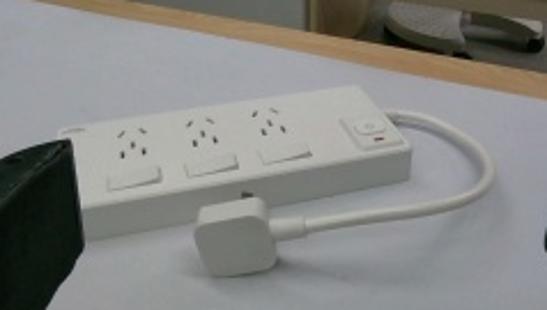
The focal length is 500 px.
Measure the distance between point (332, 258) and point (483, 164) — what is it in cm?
11.3

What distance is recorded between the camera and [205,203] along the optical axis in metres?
0.282

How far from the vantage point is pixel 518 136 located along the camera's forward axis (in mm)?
353

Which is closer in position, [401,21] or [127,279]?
[127,279]

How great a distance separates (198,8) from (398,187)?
5.213 feet

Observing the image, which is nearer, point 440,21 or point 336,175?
point 336,175

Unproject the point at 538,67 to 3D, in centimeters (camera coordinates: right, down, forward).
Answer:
(96.4, -31.8, 180.1)

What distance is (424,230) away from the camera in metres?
0.280

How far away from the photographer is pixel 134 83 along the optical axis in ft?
1.404

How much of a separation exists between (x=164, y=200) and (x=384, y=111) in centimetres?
17.5

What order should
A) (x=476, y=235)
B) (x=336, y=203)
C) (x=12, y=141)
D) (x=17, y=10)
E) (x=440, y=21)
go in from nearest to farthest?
1. (x=476, y=235)
2. (x=336, y=203)
3. (x=12, y=141)
4. (x=17, y=10)
5. (x=440, y=21)

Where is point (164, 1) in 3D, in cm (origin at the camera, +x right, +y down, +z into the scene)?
(-40.3, -56.9, 180.8)

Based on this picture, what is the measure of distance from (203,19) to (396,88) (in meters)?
0.293

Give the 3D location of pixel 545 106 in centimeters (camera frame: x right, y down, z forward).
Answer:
(21.1, -3.8, 38.6)

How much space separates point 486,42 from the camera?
1.991 m

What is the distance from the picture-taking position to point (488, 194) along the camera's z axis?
0.304 metres

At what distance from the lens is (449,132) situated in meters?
0.344

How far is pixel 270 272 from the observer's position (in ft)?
0.844

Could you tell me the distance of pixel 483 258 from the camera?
26.3 centimetres

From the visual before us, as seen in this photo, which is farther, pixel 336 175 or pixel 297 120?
pixel 297 120

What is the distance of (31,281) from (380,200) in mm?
244

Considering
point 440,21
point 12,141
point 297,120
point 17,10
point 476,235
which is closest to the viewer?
point 476,235

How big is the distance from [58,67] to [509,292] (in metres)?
0.406
